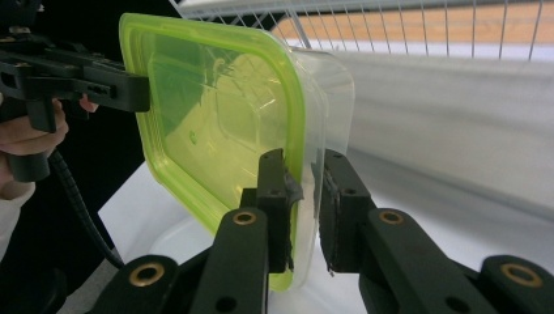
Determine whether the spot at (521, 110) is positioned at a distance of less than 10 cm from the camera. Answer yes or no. No
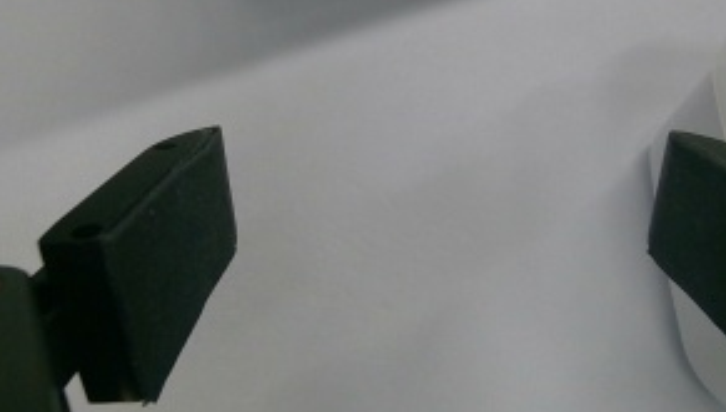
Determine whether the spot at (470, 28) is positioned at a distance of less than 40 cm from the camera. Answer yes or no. Yes
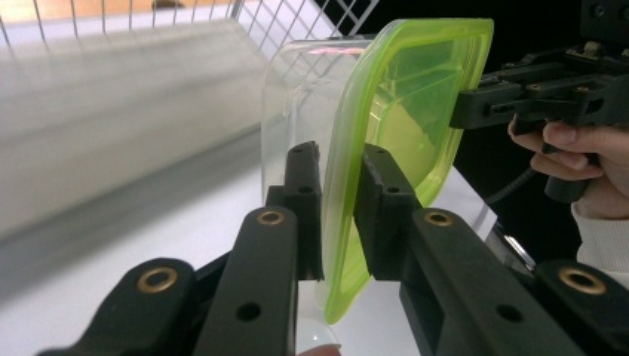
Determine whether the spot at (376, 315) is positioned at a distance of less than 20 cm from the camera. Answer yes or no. No
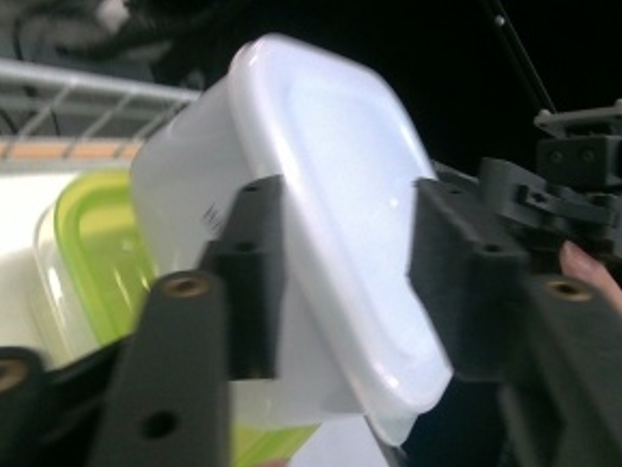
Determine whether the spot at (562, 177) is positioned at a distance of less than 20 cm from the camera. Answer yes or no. No
